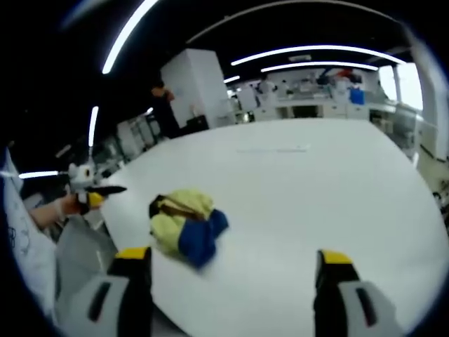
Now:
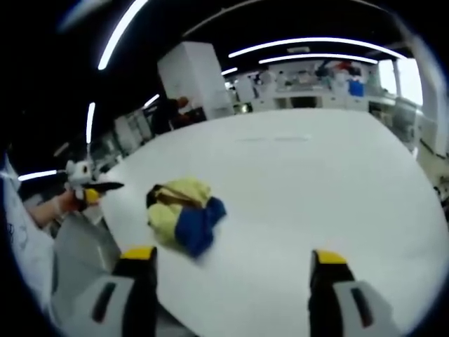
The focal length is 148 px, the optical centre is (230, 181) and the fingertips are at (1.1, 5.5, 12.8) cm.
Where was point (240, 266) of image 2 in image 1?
[242, 277]
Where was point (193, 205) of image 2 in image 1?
[196, 217]
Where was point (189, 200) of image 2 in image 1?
[192, 212]
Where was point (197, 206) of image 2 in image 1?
[200, 218]
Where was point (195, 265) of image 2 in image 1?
[197, 275]
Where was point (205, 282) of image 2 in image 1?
[207, 291]
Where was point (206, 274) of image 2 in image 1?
[208, 283]
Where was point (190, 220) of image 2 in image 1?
[193, 232]
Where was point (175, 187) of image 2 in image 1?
[178, 198]
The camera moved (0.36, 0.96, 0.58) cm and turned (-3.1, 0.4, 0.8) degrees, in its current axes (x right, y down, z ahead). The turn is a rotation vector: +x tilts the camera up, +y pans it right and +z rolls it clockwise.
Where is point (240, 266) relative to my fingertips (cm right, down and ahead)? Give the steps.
In image 1: (242, 277)
Lens distortion: too large to triangulate
Estimated depth ~ 18.6 cm
Right of the camera ~ 1.3 cm
Down from the camera ~ 12.1 cm
Offset = (right, down, depth) - fingertips = (1.3, 12.1, 18.6) - (1.1, 5.5, 12.8) = (0.2, 6.6, 5.8) cm
Is that point where the fingertips would close? no
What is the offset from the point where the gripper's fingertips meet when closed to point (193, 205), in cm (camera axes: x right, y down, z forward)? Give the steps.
In image 1: (196, 217)
Lens distortion: small
With the camera's turn undone = (196, 217) rotated by (3.1, -0.4, -0.8) degrees = (196, 209)
Disparity in y = 209 - 205 = 4 px, too small to triangulate
Estimated depth ~ 26.9 cm
Right of the camera ~ -7.0 cm
Down from the camera ~ 4.5 cm
Offset = (right, down, depth) - fingertips = (-7.0, 4.5, 26.9) - (1.1, 5.5, 12.8) = (-8.1, -1.0, 14.1) cm
Is that point where the fingertips would close? no
